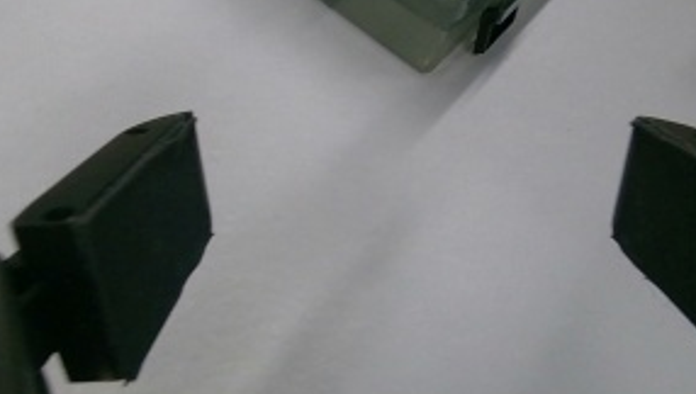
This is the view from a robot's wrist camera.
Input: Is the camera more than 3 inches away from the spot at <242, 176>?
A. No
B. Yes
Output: B. Yes
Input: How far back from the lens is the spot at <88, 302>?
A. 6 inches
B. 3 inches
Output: B. 3 inches
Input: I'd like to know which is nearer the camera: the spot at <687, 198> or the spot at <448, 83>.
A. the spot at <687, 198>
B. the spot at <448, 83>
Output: A. the spot at <687, 198>
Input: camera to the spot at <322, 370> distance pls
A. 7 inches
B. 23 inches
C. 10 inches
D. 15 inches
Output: A. 7 inches
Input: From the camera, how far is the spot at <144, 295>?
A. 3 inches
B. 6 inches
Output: A. 3 inches
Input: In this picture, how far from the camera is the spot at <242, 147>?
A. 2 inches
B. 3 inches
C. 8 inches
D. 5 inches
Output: C. 8 inches
